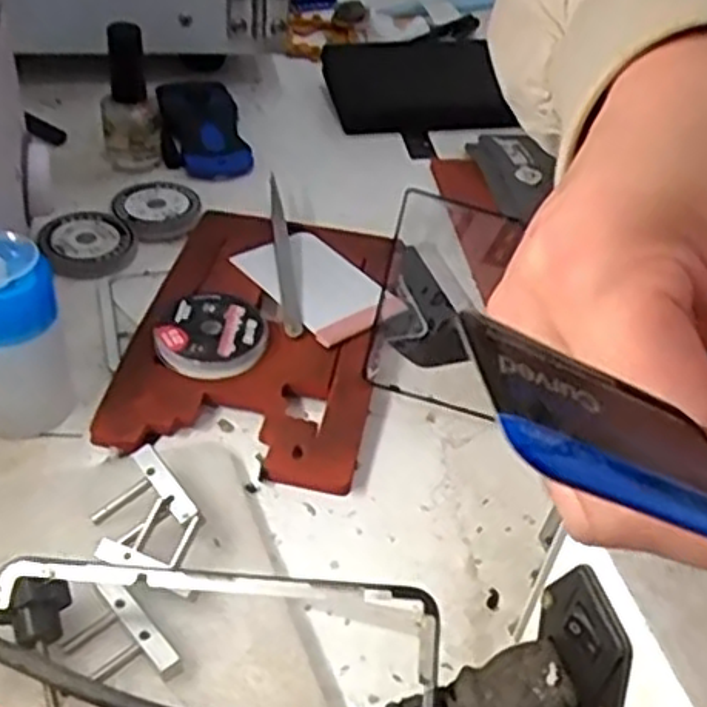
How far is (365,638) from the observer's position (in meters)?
0.311

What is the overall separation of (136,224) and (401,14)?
0.333 m

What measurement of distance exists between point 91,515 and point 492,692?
157mm

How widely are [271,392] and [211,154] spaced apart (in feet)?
0.649

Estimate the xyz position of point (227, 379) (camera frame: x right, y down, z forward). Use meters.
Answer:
(-0.055, 0.011, 0.381)

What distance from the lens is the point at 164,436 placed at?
365 millimetres

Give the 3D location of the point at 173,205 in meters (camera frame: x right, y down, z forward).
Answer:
(-0.097, -0.079, 0.476)

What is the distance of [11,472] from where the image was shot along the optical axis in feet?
1.135

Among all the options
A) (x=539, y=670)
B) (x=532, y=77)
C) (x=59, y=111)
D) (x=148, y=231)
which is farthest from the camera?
(x=59, y=111)

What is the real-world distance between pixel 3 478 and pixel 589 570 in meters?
0.222

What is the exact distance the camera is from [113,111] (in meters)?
0.492

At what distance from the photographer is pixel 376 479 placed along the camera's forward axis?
0.364 m

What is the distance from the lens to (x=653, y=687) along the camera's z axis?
0.229 metres

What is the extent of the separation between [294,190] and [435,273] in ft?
0.312

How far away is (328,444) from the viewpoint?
0.366 metres

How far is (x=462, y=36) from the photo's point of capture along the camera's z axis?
2.206ft

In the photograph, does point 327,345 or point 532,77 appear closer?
point 532,77

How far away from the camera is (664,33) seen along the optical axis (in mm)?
220

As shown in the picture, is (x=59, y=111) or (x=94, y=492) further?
(x=59, y=111)

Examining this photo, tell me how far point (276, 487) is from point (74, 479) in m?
0.078

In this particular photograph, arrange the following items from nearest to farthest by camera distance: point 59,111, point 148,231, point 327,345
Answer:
point 327,345 → point 148,231 → point 59,111

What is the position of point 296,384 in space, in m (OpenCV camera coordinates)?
(-0.025, 0.014, 0.387)

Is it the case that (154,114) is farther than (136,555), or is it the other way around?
(154,114)
